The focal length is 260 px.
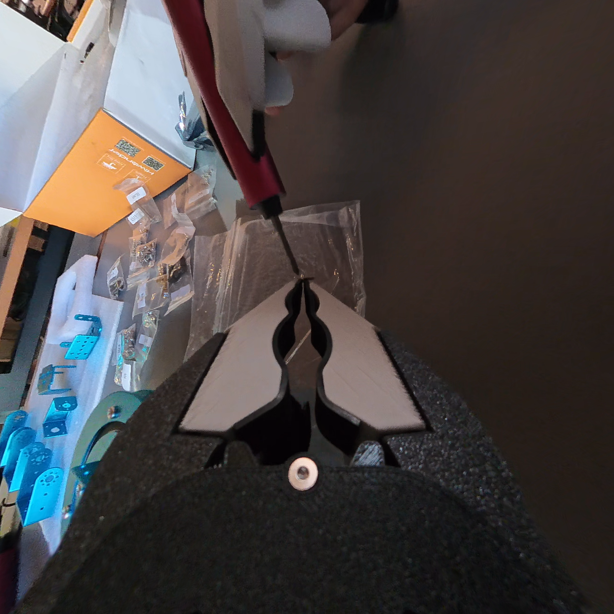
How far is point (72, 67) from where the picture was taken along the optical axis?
43.5 centimetres

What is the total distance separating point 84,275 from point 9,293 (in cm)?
80.4

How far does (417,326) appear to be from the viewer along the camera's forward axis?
5.28 inches

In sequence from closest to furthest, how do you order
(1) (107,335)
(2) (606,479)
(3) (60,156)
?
(2) (606,479)
(1) (107,335)
(3) (60,156)

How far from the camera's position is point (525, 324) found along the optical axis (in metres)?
0.111

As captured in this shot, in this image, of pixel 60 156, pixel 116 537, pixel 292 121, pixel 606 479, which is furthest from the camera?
pixel 60 156

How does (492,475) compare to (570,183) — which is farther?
(570,183)

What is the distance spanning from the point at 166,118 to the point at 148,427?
0.320m

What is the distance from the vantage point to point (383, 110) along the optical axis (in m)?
0.168

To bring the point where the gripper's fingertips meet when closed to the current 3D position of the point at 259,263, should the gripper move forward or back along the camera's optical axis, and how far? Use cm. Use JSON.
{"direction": "forward", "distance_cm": 5.3}

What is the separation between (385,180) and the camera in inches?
6.24

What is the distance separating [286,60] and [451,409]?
30.5cm

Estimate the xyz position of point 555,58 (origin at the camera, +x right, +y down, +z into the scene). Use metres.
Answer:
(0.117, -0.117, 0.121)

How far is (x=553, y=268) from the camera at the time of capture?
10.9cm

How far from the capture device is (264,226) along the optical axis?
0.687ft

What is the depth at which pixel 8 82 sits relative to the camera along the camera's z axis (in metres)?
0.502

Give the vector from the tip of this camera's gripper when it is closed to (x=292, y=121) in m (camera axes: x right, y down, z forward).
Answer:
(-0.012, -0.140, 0.061)

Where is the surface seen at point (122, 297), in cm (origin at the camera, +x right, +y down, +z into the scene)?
(-24.1, -1.2, 33.6)

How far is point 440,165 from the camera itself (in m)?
0.142

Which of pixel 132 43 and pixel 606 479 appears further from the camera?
pixel 132 43

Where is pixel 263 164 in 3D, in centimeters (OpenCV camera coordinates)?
(-2.0, -6.5, 11.8)

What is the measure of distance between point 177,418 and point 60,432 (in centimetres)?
42.4

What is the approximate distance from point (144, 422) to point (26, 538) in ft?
1.847

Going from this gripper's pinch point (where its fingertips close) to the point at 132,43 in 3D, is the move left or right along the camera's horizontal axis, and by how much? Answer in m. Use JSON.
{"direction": "left", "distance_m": 0.166}

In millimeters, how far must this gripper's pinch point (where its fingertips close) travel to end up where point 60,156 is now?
460

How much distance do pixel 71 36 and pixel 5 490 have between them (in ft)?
2.595
